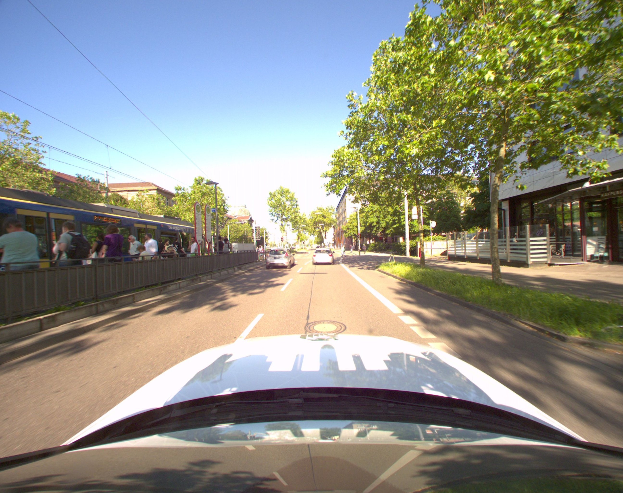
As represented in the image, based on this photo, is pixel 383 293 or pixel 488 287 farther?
pixel 383 293

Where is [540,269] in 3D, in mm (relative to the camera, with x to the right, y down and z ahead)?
(10225, 1074, 10587)

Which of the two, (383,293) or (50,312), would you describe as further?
(383,293)

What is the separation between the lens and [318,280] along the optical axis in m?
10.7

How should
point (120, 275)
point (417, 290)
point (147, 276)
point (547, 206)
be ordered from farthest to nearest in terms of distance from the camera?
1. point (547, 206)
2. point (417, 290)
3. point (147, 276)
4. point (120, 275)

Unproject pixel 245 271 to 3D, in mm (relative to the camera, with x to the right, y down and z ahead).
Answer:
(-4145, 1529, 13697)

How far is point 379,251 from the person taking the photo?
3880 cm

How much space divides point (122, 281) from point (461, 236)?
66.4 ft

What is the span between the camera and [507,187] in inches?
651

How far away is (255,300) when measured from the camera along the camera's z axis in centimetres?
674

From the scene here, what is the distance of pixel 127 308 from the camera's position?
5546 millimetres

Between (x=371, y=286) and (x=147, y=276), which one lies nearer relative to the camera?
(x=147, y=276)

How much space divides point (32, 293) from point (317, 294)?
604 cm

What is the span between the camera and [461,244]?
18.1 meters

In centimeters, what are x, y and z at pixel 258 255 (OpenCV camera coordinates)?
(-479, 87, 1944)

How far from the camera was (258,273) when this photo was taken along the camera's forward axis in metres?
13.6

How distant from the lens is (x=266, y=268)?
1602cm

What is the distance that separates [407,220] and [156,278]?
24.1 m

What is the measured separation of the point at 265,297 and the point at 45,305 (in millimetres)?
4443

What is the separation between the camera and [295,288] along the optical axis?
8485mm

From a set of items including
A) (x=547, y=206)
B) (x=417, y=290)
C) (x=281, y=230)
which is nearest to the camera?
(x=417, y=290)

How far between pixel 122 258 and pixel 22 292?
1.96m

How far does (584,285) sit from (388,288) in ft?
18.2
